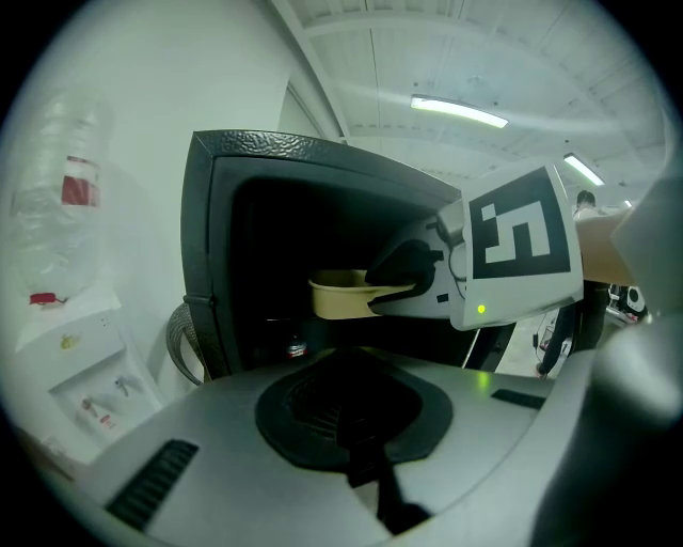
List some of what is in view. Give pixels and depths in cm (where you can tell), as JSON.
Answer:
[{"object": "beige container", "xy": [343, 294], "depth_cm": 19.1}, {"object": "clear bottle", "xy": [75, 188]}]

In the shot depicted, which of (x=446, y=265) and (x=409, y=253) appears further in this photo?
(x=409, y=253)

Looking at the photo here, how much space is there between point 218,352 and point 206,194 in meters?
0.113

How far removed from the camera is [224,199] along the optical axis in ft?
0.272

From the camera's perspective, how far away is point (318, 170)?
0.323 feet

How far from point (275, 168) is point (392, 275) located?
0.526ft

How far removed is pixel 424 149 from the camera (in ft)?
8.282

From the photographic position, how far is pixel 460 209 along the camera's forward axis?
10.1 centimetres

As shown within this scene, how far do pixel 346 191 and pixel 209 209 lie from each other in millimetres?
93

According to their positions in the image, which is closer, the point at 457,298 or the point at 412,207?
the point at 457,298

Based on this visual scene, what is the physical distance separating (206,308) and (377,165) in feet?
0.535

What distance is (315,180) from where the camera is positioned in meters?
0.099

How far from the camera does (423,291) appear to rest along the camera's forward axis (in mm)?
141

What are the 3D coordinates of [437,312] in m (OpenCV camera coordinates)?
(0.082, 0.037, 0.126)

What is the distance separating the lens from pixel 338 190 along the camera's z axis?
0.111 meters

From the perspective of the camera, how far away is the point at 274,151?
8.6 cm

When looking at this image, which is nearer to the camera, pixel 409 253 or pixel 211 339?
pixel 211 339

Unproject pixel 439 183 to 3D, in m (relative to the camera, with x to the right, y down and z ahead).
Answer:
(0.095, -0.086, 0.134)
